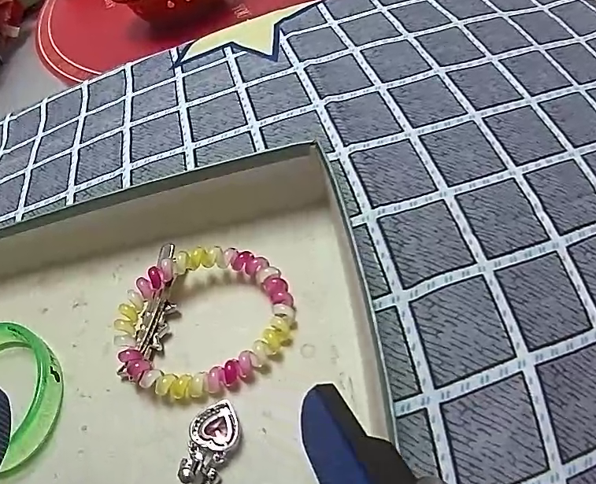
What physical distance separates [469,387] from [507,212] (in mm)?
82

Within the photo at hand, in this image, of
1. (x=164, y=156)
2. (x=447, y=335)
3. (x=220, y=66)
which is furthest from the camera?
(x=220, y=66)

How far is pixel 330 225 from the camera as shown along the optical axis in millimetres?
218

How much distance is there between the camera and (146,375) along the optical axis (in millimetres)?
177

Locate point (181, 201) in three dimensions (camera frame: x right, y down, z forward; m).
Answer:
(-0.052, -0.019, 0.215)

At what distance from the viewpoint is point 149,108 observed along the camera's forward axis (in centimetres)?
30.7

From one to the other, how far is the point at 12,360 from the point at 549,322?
0.243m

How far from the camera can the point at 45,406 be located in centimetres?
17.3

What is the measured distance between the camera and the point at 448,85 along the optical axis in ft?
0.863

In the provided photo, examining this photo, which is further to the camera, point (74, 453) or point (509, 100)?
point (509, 100)

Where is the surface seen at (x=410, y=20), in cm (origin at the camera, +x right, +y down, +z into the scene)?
(8.7, -15.1, 30.9)

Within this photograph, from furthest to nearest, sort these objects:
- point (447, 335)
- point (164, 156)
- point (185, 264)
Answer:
point (164, 156) → point (185, 264) → point (447, 335)

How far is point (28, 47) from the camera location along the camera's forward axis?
1.834m

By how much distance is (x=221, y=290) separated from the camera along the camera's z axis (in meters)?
0.207

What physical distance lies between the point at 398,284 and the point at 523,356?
60 millimetres

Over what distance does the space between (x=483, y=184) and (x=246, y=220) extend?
11.5cm

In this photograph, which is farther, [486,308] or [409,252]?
[409,252]

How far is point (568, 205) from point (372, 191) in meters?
0.097

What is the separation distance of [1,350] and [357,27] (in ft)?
0.991

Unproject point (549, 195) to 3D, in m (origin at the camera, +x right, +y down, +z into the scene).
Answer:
(0.122, -0.022, 0.207)

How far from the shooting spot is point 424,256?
20.1 cm

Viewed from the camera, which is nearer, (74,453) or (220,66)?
(74,453)

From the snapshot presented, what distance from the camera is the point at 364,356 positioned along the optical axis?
17.7cm
